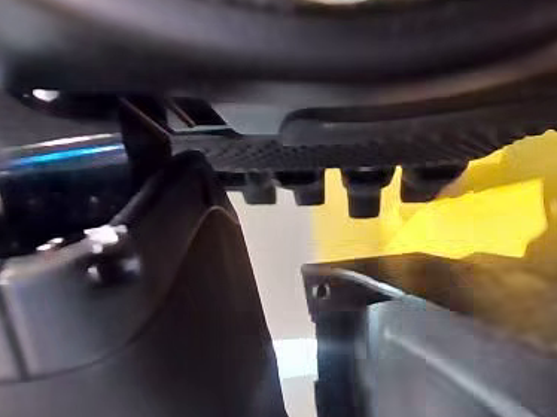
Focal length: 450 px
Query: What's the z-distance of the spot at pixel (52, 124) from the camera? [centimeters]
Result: 6.4 centimeters
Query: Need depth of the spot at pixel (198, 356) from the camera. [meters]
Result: 0.063 meters
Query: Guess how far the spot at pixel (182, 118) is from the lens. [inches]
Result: 3.0 inches
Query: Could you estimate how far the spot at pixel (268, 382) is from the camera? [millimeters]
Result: 83 millimeters
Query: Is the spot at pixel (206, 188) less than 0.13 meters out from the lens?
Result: yes
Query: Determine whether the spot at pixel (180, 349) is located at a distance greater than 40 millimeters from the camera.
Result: yes
